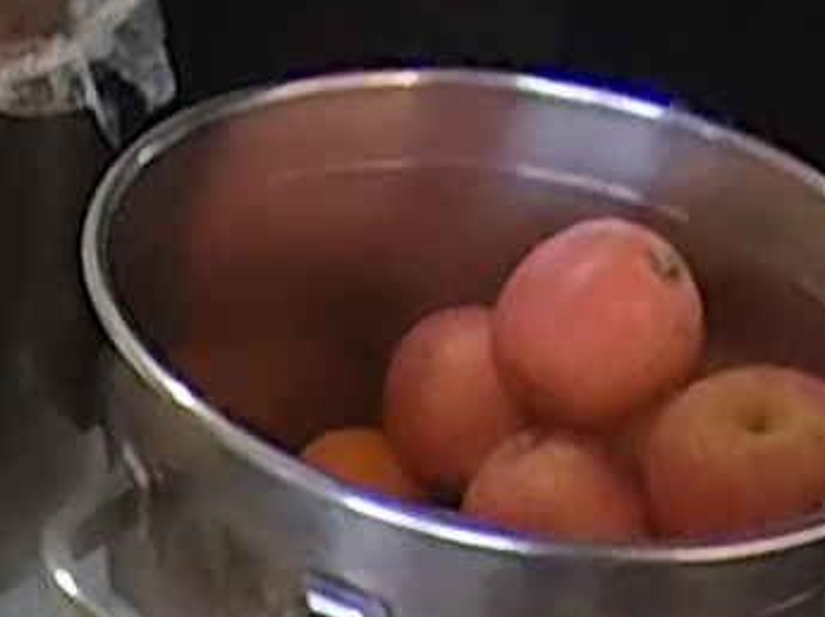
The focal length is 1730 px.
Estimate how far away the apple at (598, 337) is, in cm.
67.9
